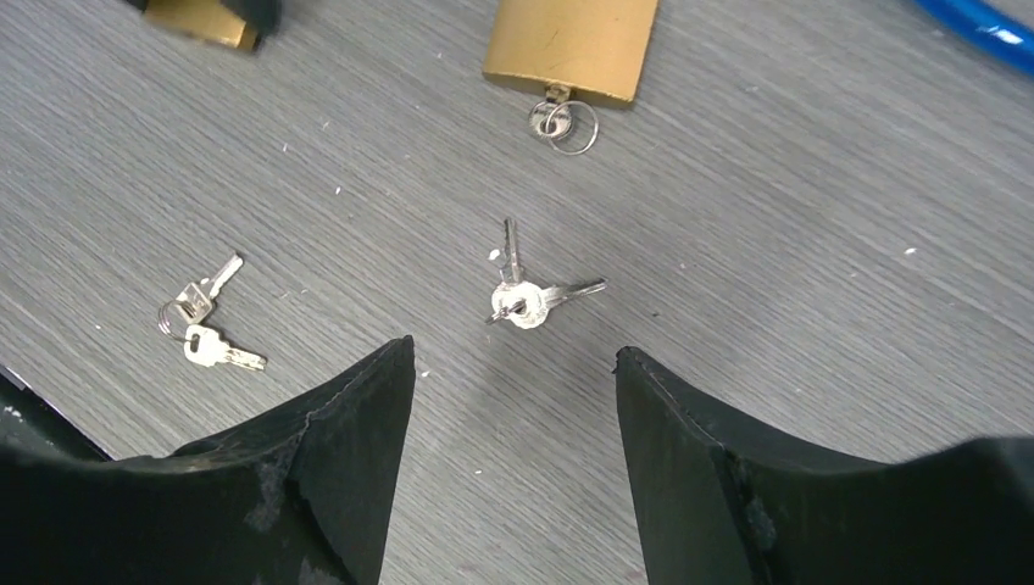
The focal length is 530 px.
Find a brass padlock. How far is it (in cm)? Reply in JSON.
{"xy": [568, 43], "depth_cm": 21.8}
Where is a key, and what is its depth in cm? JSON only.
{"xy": [206, 350], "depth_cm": 24.9}
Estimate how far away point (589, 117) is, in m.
0.233
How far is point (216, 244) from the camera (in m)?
0.254
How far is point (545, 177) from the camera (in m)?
0.235
